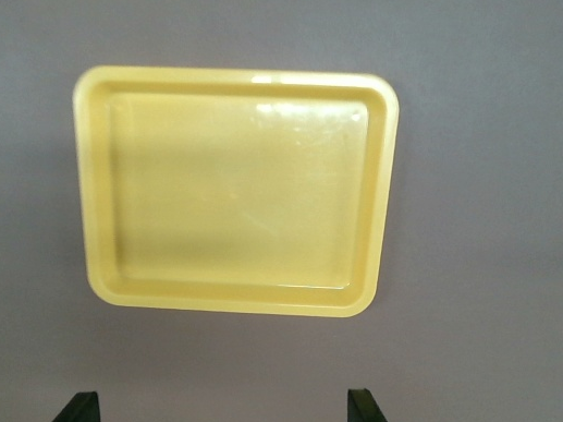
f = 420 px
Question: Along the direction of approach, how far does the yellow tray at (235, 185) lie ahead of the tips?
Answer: around 32.7 cm

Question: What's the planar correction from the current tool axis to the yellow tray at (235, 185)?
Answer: 0.4 cm left, 8.9 cm up

